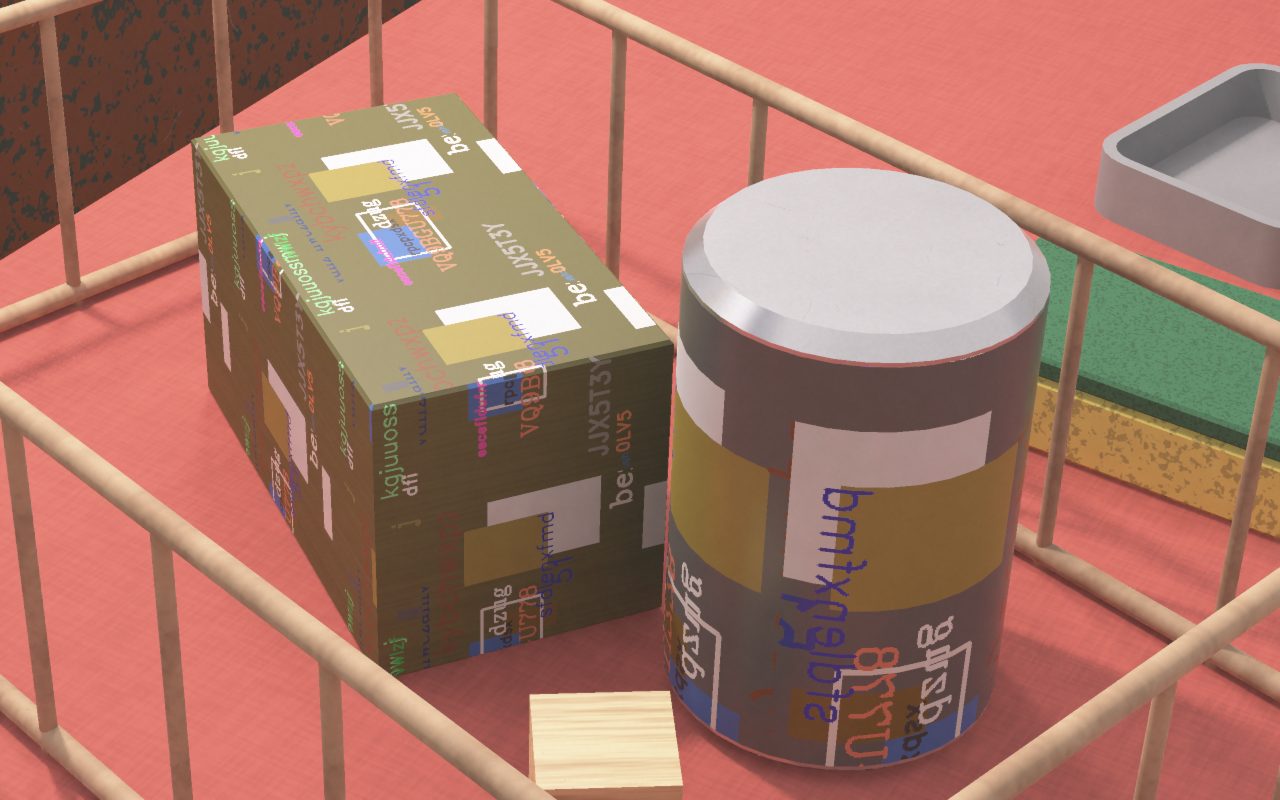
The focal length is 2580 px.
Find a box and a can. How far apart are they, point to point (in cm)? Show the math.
Box: at (433, 380), depth ≈ 53.8 cm
Can: at (848, 463), depth ≈ 50.1 cm
Offset in the image plane ≈ 8.5 cm
Depth offset = 53.8 - 50.1 = 3.7 cm
Total distance = √(offset in the image plane² + depth offset²) = √(8.5² + 3.7²) = 9.3 cm
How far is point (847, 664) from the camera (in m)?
0.53
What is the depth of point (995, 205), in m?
0.58
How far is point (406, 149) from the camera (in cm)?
62.2
